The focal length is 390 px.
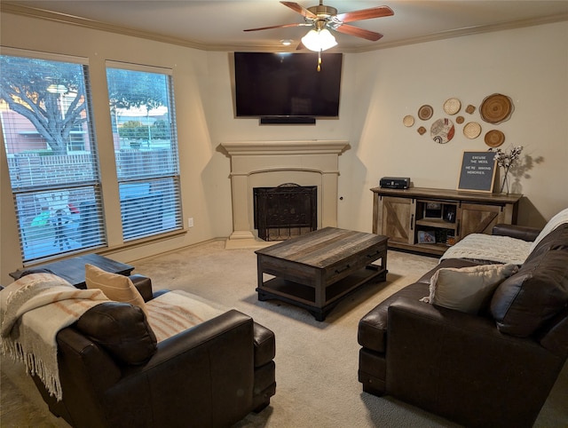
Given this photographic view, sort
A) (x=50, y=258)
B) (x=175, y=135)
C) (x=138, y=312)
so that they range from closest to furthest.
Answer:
(x=138, y=312), (x=50, y=258), (x=175, y=135)

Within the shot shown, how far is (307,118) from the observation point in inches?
215

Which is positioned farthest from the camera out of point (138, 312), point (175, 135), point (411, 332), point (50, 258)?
point (175, 135)

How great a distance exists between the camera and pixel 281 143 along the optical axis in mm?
5352

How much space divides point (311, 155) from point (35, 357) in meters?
4.41

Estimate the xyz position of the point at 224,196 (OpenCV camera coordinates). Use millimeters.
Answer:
(-846, -248, 5523)

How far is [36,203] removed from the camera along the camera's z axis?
3.73 m

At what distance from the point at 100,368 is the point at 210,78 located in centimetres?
448

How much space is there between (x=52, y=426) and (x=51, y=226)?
7.77 feet

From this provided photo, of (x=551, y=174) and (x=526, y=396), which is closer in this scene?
(x=526, y=396)

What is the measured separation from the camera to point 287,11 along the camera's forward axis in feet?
12.3

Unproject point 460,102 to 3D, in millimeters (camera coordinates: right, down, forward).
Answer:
(2137, -1351, 4676)

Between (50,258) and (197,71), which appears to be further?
(197,71)

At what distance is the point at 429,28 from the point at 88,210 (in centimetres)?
431

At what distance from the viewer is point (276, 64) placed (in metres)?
5.14

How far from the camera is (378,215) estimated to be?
501 centimetres

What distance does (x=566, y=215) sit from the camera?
3016mm

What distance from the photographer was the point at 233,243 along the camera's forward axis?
5.30 metres

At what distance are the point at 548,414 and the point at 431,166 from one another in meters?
3.42

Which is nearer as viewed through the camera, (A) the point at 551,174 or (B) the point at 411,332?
(B) the point at 411,332

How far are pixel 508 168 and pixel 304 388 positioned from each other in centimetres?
358

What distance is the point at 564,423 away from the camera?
200 cm

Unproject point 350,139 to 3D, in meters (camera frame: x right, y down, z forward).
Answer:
(0.96, -1.08, 5.60)
